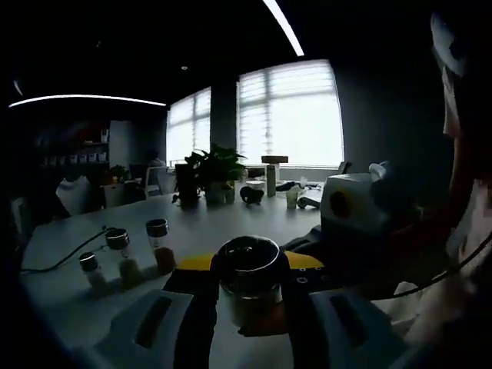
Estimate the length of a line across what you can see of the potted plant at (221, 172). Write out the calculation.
Actual size: about 30.4 cm
Edge pixels: (196, 184), (241, 164)
Apparent size = sqrt((241 - 196)^2 + (184 - 164)^2) = 49 px
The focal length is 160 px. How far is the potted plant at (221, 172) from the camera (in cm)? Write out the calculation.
Depth = focal length * actual size / apparent size = 160 * 30.4 / 49 = 99.3 cm
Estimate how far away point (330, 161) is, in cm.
205.0
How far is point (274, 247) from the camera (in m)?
0.11
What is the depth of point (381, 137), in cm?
152.5
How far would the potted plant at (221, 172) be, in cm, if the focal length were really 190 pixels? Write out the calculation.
Depth = focal length * actual size / apparent size = 190 * 30.4 / 49 = 117.9 cm
